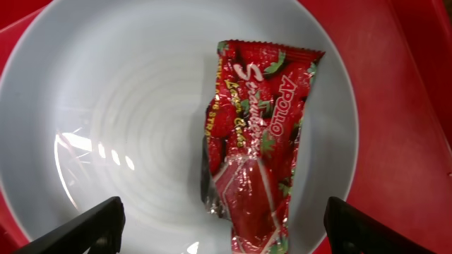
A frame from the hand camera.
Before grasping the red wrapper near x=258, y=149, what lateral and vertical alignment move is needed, in cm? Answer: 1.8 centimetres right, 0.8 centimetres up
Work out where to send the fingers, relative to themselves, to reach the blue plate near x=128, y=106. In cm, please. Answer: 5.4 centimetres left, 2.6 centimetres up, 5.0 centimetres forward
2 centimetres forward along the gripper axis — would that still leave it short of the red wrapper near x=258, y=149? (yes/no) Answer: Yes
